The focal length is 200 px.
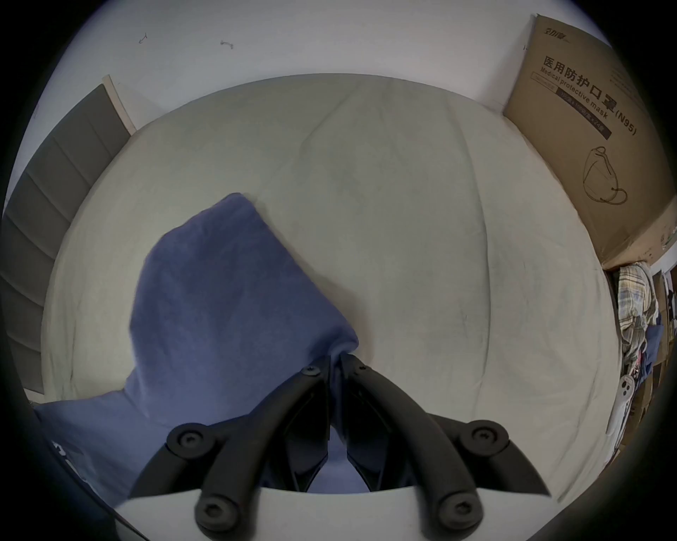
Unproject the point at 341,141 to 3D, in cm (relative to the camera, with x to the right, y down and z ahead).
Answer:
(0.3, -15.4, 20.6)

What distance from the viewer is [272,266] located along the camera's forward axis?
13.6cm

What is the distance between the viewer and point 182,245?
0.136m

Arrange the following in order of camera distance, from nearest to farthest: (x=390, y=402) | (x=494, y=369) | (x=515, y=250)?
1. (x=390, y=402)
2. (x=494, y=369)
3. (x=515, y=250)

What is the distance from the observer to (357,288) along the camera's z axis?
5.30 inches

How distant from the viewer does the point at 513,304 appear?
0.421ft

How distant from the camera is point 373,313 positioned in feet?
0.420

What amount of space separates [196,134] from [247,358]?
1.271ft

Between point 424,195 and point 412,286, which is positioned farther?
point 424,195

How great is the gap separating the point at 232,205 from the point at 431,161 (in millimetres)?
217

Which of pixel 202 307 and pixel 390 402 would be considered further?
pixel 202 307

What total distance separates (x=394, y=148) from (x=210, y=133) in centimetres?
29.5

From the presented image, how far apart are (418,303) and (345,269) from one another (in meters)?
0.057

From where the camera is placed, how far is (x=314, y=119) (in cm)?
23.3

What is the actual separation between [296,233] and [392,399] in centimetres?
12.9

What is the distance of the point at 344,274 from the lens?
0.456 ft

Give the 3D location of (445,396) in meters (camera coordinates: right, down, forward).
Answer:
(0.071, 0.083, 0.105)

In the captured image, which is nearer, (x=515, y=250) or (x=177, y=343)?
(x=177, y=343)

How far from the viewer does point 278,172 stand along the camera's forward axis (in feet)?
0.597

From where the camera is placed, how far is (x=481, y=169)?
19.9cm

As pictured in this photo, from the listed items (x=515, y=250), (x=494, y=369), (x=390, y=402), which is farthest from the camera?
(x=515, y=250)

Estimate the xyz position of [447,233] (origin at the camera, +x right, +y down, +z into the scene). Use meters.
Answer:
(0.094, -0.032, 0.154)

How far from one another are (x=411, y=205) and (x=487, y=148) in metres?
0.243
